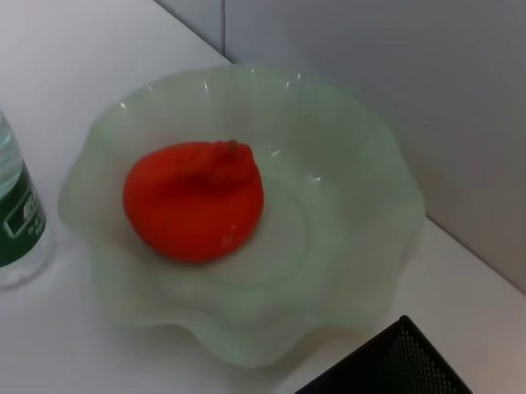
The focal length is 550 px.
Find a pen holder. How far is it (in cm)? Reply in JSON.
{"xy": [394, 366], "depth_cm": 23.2}
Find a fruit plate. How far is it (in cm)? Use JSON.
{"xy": [366, 229], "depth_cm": 37.3}
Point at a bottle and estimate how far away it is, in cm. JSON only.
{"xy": [16, 219], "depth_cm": 30.2}
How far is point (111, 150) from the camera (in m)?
0.359
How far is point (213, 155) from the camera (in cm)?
33.0
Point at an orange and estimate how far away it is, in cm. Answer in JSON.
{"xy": [194, 199], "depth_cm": 33.6}
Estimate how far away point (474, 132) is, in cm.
34.2
